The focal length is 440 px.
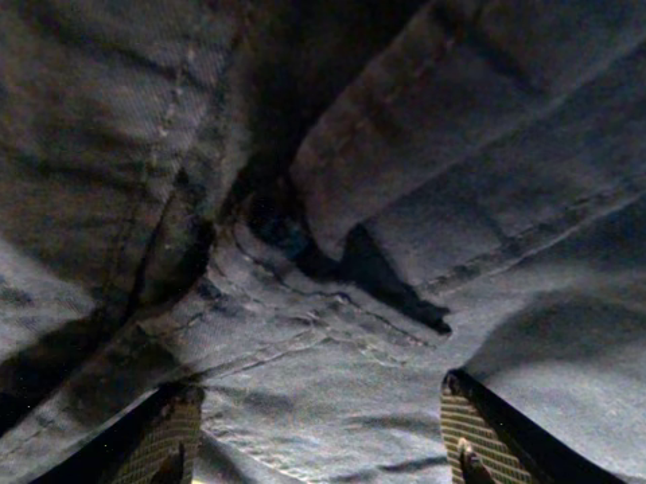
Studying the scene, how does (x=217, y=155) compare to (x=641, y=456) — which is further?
(x=641, y=456)

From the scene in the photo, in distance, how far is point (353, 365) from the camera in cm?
8.5

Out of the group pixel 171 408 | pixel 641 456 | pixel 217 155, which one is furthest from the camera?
pixel 641 456

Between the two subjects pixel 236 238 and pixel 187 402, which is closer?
pixel 236 238

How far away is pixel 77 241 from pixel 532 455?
0.248ft

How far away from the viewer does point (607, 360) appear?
3.29 inches

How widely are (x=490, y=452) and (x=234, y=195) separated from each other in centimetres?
5.8

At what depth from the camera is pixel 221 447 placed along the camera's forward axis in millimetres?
115

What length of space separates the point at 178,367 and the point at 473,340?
0.056 m

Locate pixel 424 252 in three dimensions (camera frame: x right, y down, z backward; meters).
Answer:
(0.015, 0.001, -0.065)

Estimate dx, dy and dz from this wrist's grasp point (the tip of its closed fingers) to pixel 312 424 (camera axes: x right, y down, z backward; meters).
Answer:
(-0.001, 0.011, -0.013)

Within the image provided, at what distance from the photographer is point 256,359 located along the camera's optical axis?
8.2 centimetres

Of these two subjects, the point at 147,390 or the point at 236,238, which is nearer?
the point at 236,238

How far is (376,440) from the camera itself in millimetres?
115

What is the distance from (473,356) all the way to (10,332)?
0.087m

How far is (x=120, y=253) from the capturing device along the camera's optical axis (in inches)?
2.73

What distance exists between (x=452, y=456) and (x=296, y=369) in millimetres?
37

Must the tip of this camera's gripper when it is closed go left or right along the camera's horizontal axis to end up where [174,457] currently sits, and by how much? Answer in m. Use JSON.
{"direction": "left", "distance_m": 0.026}

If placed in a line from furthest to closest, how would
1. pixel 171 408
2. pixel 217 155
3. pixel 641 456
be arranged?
pixel 641 456 > pixel 171 408 > pixel 217 155

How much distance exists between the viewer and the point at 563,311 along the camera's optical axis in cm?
7.4

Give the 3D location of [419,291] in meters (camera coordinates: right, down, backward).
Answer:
(0.015, 0.008, -0.070)

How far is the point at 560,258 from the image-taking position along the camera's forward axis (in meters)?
0.065

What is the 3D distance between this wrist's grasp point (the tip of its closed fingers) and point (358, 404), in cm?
1.1

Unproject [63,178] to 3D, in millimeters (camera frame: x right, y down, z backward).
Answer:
(-37, -9, -61)

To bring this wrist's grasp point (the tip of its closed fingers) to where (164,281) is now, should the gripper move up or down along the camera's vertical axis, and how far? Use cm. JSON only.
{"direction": "up", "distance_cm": 2.7}

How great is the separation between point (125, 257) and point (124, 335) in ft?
0.053

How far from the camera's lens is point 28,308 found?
0.075 meters
